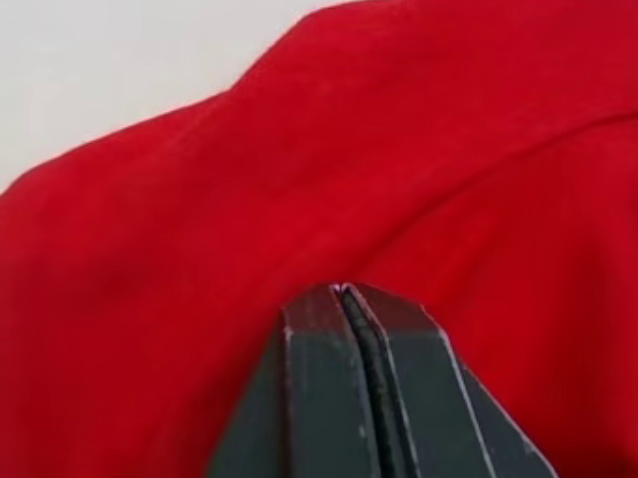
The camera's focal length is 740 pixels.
Input: Kindly provide the distance between the folded sleeve at pixel (562, 79) and the spot at (391, 96). Roughly is fine. Don't use digits.
Output: four centimetres
Input: At what distance from the camera does the folded sleeve at pixel (562, 79) appear? Roughly is fine. Don't use digits.
Output: fourteen centimetres
Input: Would the spot at (344, 373) be more than 15 centimetres from the camera in this shot?
Output: no
Input: Distance of the spot at (622, 147) from camera < 20 centimetres?
Output: yes
Input: Now determine: the spot at (391, 96) or the spot at (368, 372), which is farther from the camera?
Output: the spot at (391, 96)
